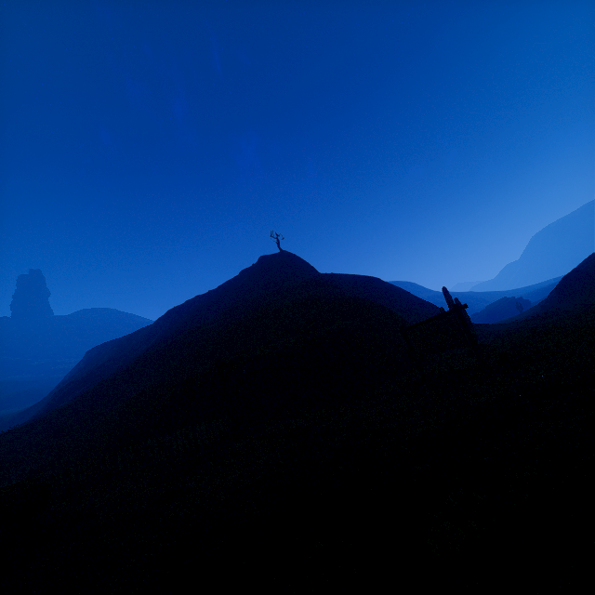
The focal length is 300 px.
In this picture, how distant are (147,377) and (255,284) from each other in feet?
67.8

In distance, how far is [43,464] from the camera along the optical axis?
650 inches

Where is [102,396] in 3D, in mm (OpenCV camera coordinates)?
(-16592, 8435, 25344)

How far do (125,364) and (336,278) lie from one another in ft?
89.5

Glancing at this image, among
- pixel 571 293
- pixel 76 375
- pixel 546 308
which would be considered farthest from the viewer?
pixel 76 375

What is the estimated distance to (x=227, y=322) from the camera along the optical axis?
29219 millimetres

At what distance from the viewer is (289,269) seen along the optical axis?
1656 inches

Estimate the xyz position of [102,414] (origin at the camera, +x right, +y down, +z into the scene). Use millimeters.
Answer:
(-13912, 8334, 21250)

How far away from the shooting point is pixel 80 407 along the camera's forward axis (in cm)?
2516

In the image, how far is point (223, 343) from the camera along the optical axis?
21.8 metres

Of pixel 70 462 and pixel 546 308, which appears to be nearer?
pixel 70 462

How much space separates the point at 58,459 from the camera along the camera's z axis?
1593 cm

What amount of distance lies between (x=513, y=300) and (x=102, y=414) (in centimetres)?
9103

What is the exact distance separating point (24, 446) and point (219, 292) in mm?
27567

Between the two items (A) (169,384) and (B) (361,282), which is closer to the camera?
(A) (169,384)

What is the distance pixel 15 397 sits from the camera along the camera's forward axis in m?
76.9

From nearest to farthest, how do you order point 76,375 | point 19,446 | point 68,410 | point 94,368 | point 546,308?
point 19,446 → point 68,410 → point 546,308 → point 94,368 → point 76,375

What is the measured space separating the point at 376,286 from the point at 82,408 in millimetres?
33155

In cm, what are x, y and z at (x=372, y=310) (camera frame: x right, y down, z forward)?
(484, 81, 1923)

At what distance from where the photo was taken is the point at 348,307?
20359 millimetres

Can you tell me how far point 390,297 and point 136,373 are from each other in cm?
2912

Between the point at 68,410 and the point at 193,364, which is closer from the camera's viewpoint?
the point at 193,364

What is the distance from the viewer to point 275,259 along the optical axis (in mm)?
45719
